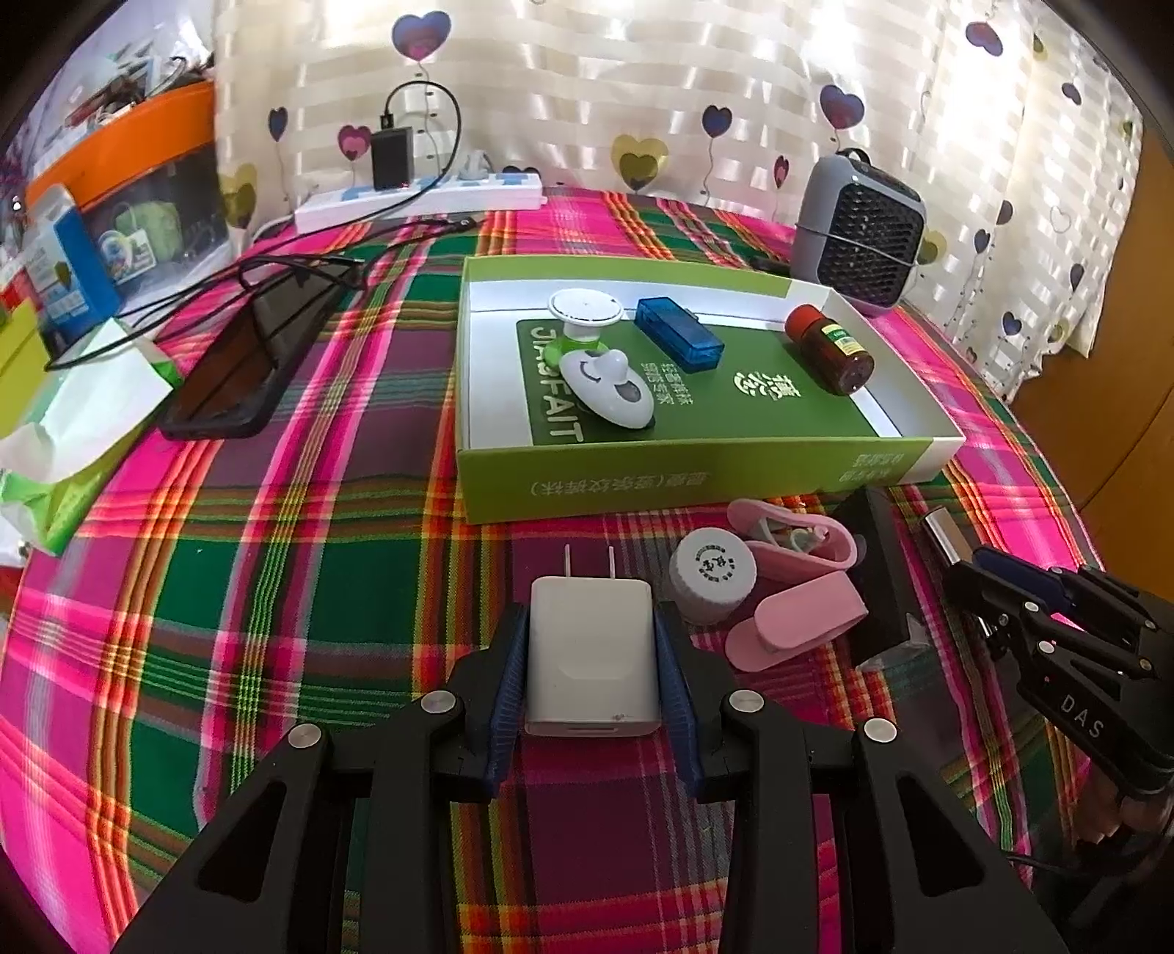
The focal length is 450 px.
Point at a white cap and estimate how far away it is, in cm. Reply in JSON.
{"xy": [712, 577], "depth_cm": 12.8}
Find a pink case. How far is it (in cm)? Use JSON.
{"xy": [795, 621], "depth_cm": 11.7}
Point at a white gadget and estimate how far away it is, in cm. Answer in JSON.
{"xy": [604, 382], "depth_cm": 16.8}
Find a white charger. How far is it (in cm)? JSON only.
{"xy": [593, 664], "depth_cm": 10.3}
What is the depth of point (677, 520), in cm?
16.1
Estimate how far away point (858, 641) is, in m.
0.130
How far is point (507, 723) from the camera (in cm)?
8.0
